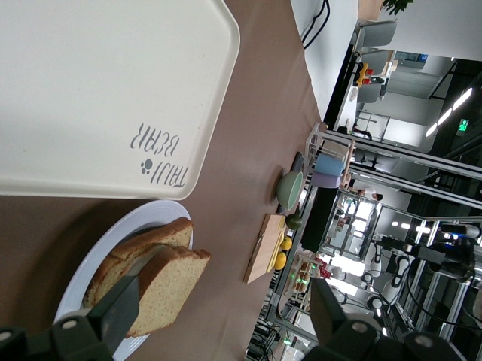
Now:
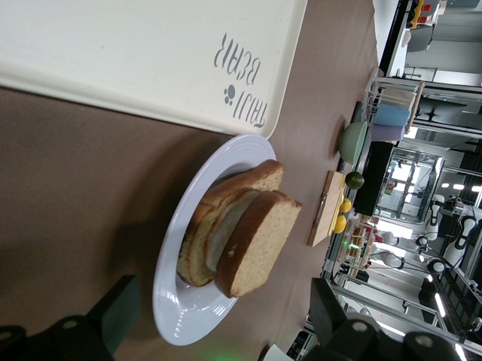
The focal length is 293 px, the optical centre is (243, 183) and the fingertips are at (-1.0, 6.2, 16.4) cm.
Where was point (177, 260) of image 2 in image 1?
[81, 304]
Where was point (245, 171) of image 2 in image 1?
[158, 227]
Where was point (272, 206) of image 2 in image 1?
[167, 263]
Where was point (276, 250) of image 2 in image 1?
[181, 295]
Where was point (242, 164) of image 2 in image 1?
[154, 222]
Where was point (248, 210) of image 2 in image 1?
[147, 265]
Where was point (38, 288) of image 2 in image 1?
out of view
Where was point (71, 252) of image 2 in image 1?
out of view
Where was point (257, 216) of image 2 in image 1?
[152, 271]
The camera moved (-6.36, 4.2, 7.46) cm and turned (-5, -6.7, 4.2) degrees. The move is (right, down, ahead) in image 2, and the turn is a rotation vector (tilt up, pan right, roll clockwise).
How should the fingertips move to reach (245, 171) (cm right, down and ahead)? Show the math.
In image 1: (158, 227)
Lens distortion: small
With the camera's turn undone = (158, 227) rotated by (5, 6.7, -4.2) degrees = (197, 205)
Disparity in x = 197 - 245 = -48 px
Pixels from centre = 197 - 243 = -46 px
Depth = (focal length * move right - pixels from centre * move ahead) / disparity = (293 * (-6.36) - (-46) * 7.46) / (-48) = (-1863.48 - (-343.16)) / (-48) = -1520.32 / (-48) = 31.7 cm
Right of the camera = (x - centre x) * depth / focal length = (245 - 243) * 31.7 / 293 = 0.2 cm
Down from the camera = (y - centre y) * depth / focal length = (171 - 183) * 31.7 / 293 = -1.3 cm
Offset = (right, down, depth) - fingertips = (0.2, -1.3, 31.7) - (-1.0, 6.2, 16.4) = (1.2, -7.5, 15.3) cm
Would the fingertips close on that exact spot? no
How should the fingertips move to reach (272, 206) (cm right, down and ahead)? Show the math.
In image 1: (167, 263)
Lens distortion: small
With the camera's turn undone = (167, 263) rotated by (5, 6.7, -4.2) degrees = (209, 239)
Disparity in x = 209 - 272 = -63 px
Pixels from centre = 209 - 243 = -34 px
Depth = (focal length * move right - pixels from centre * move ahead) / disparity = (293 * (-6.36) - (-34) * 7.46) / (-63) = (-1863.48 - (-253.64)) / (-63) = -1609.84 / (-63) = 25.6 cm
Right of the camera = (x - centre x) * depth / focal length = (272 - 243) * 25.6 / 293 = 2.5 cm
Down from the camera = (y - centre y) * depth / focal length = (206 - 183) * 25.6 / 293 = 2.0 cm
Offset = (right, down, depth) - fingertips = (2.5, 2.0, 25.6) - (-1.0, 6.2, 16.4) = (3.5, -4.2, 9.2) cm
Would the fingertips close on that exact spot? no
